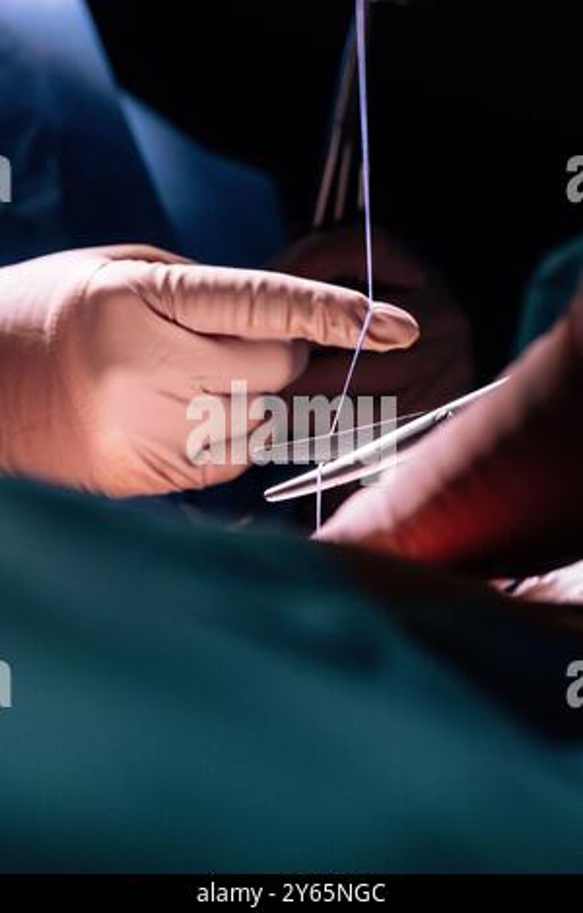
**Estimate the camera's range to the surgical forceps at (x=374, y=451). Use m. A rough figure will do.**
0.51

